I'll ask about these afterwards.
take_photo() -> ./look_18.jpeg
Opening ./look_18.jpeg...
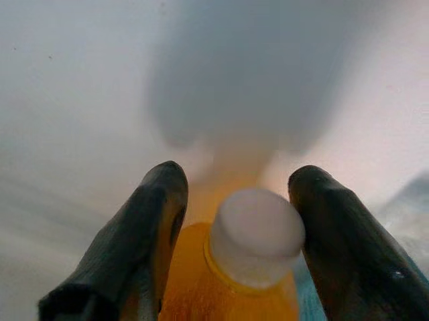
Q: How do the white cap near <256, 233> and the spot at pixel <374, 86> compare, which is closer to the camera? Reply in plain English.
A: Looking at the white cap near <256, 233> and the spot at pixel <374, 86>, the camera sits closer to the white cap near <256, 233>.
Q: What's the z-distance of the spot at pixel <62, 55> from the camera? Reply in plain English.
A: In this image, the depth of the spot at pixel <62, 55> is roughly 10.7 cm.
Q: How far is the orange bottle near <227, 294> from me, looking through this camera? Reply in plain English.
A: From the viewpoint of this photo, the orange bottle near <227, 294> is 8.4 cm away.
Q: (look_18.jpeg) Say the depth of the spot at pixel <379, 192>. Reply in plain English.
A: The z-distance from the camera to the spot at pixel <379, 192> is 12.1 cm.
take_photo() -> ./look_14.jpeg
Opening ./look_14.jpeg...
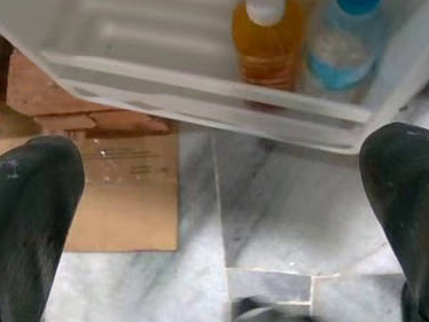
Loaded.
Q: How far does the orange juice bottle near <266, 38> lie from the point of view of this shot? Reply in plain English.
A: The scene depth at the orange juice bottle near <266, 38> is 41.0 cm.
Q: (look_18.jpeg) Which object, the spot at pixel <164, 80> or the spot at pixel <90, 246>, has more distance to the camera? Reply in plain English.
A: Measured from the camera, the farther of the spot at pixel <164, 80> and the spot at pixel <90, 246> is the spot at pixel <164, 80>.
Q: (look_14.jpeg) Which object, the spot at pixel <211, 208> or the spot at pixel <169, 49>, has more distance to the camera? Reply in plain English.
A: Of the two, the spot at pixel <211, 208> and the spot at pixel <169, 49>, the farther is the spot at pixel <211, 208>.
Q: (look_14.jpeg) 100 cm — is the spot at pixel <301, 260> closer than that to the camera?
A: Yes
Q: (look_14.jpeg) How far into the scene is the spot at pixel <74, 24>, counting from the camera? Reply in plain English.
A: The estimated depth of the spot at pixel <74, 24> from the camera is 48.7 cm.
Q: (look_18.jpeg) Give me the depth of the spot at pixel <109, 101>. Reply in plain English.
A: The distance between the lens and the spot at pixel <109, 101> is 11.7 cm.
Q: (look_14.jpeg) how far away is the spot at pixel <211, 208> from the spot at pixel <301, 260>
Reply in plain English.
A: The Euclidean distance from the spot at pixel <301, 260> to the spot at pixel <211, 208> measures 16.1 cm.
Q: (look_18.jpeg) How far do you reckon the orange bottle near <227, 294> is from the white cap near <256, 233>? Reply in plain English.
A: The straight-line distance between the orange bottle near <227, 294> and the white cap near <256, 233> is 2.3 cm.
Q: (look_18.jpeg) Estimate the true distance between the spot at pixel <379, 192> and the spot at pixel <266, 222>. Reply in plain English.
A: In the real scene, the spot at pixel <379, 192> and the spot at pixel <266, 222> are separated by 7.2 cm, point to point.
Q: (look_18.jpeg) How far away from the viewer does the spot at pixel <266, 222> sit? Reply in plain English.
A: Seen from the camera, the spot at pixel <266, 222> lies at a depth of 8.0 cm.
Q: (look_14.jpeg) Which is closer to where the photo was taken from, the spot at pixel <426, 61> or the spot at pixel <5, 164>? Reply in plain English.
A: Comparing how far the spot at pixel <426, 61> and the spot at pixel <5, 164> are from the camera, the nearer is the spot at pixel <5, 164>.
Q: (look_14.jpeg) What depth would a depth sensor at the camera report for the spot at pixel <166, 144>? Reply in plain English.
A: The spot at pixel <166, 144> appears at a camera distance of 80.1 cm.
